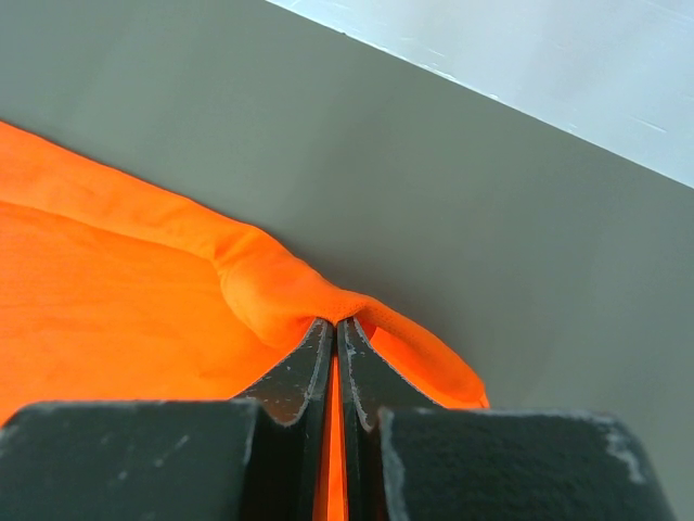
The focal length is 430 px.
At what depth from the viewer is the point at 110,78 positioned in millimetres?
304

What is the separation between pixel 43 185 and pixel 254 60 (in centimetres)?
16.7

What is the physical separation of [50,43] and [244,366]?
27.9cm

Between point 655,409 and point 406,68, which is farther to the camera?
point 406,68

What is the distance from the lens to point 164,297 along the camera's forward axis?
278 millimetres

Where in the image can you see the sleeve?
(271, 293)

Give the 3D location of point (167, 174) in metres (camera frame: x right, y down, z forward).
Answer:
(-0.123, -0.061, 0.289)

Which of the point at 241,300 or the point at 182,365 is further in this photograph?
the point at 182,365

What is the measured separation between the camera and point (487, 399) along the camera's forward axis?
0.826 feet

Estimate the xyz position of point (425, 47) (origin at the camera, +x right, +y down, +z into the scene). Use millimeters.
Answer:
(51, -140, 272)

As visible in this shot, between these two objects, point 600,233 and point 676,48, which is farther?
point 600,233

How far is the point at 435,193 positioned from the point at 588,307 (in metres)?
0.116

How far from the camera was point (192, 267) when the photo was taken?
278mm

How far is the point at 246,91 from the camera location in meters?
0.294

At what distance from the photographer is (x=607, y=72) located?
0.724 ft

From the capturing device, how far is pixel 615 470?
3.1 centimetres

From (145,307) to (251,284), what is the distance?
90mm

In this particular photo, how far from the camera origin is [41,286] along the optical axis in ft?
0.934
